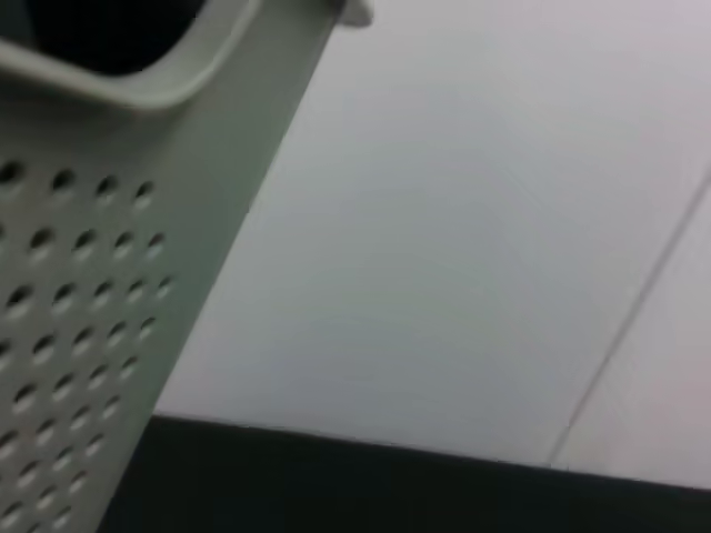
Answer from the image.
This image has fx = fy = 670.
(1) Estimate the camera's range to pixel 673,97. Roughly is fine.
Solution: about 490 millimeters
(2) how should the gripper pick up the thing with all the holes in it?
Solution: Grip it by the rim around the large opening near its top, and don't squeeze the perforated side hard.
(3) How far from the pale wall seen at 466,244 is pixel 574,284? Roughly is fine.
Solution: about 112 millimeters
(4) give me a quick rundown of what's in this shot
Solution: A grey-green plastic basket-like container with rows of round holes is tilted on the left, in front of a pale panelled surface with a thin dark seam and a black band along the bottom.
(5) Is pixel 574,284 nearer to the camera than pixel 430,42, or the other way round?
Solution: pixel 430,42
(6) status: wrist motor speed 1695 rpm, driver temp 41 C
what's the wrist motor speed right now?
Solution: 1695 rpm
(7) What's the depth to the pale wall seen at 466,244? Roughly is fine.
Solution: about 499 millimeters
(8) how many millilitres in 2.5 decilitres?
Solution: 250 ml
